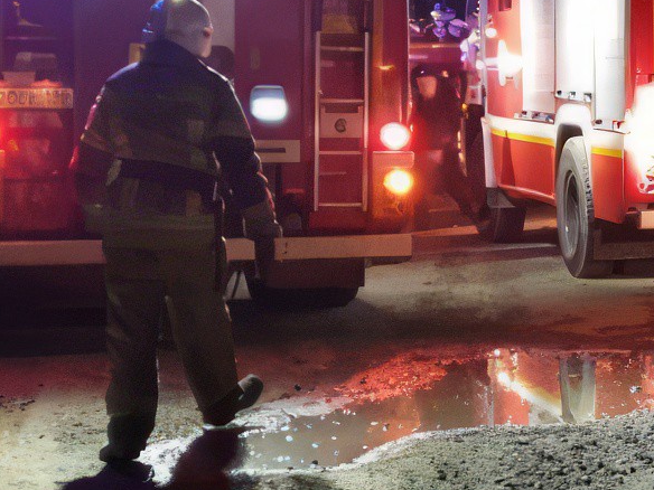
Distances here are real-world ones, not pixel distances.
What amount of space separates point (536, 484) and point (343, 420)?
1.48m

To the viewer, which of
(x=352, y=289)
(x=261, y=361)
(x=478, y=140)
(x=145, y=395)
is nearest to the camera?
(x=145, y=395)

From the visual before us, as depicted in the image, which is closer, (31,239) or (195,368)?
(195,368)

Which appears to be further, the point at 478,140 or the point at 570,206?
the point at 478,140

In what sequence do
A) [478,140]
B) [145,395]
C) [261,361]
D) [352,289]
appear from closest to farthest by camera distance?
1. [145,395]
2. [261,361]
3. [352,289]
4. [478,140]

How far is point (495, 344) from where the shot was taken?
27.3 feet

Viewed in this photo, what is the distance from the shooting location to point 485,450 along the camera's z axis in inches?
228

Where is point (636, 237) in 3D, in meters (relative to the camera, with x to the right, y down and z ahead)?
(2.32, -0.05, 10.51)

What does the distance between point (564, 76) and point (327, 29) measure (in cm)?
313

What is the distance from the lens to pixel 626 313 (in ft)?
30.4

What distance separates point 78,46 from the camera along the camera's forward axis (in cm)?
823

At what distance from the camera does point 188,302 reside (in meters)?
6.00

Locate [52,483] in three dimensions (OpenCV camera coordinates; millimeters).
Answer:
(-1061, 922, 5578)

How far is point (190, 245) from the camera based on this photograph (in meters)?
5.95

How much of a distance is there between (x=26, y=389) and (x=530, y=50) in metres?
6.21

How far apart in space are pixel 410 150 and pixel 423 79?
6968 millimetres

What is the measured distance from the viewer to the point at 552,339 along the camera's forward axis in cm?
845

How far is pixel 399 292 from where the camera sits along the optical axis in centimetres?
1033

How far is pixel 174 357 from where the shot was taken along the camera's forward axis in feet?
26.6

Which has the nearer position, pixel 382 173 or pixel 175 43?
pixel 175 43

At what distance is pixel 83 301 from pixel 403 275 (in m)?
2.60

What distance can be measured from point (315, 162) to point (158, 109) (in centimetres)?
279

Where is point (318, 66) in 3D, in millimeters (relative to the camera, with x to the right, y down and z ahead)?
(-51, -1085, 8560)
